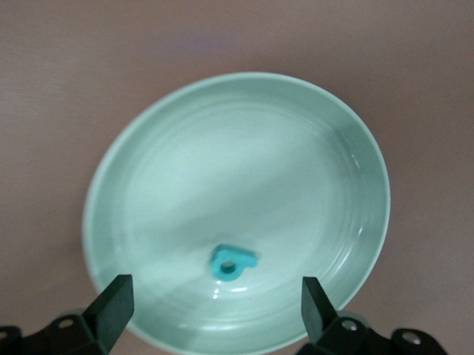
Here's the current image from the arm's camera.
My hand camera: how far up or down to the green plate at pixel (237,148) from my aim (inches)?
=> 3.0 in up relative to the gripper axis.
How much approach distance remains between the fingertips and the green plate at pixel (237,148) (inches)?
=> 1.2 in forward.
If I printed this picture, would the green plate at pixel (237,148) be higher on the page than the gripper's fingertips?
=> Yes.
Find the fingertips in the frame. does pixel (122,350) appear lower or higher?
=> Pixel (122,350) is lower in the frame.
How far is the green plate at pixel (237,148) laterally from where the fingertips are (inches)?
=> 0.4 in right or so.
